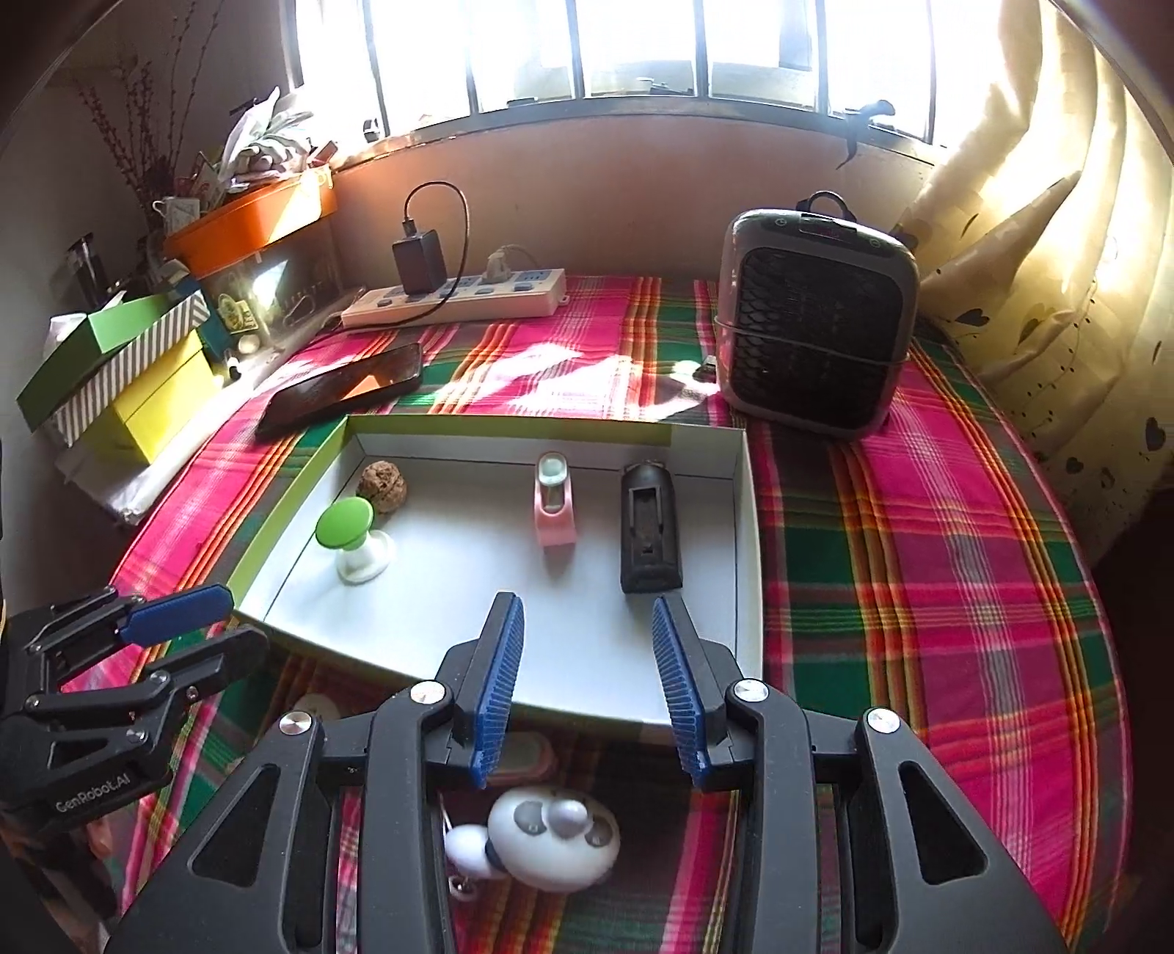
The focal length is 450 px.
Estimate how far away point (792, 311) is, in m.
0.214
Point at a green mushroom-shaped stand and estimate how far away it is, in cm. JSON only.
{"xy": [348, 531], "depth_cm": 19.8}
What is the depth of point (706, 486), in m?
0.236
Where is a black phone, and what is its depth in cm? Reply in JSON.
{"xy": [340, 388], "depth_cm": 33.7}
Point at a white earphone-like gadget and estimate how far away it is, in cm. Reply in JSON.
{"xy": [551, 837], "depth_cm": 11.2}
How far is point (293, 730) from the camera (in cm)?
6.1
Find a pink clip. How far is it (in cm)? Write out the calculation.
Position in the image: (555, 505)
Endpoints: (548, 452), (557, 546)
Size in the image = sqrt((557 - 548)^2 + (546 - 452)^2) = 94 px
Physical size ≈ 4.9 cm
Depth = focal length * physical size / size in the image = 450 * 4.9 / 94 = 23.5 cm
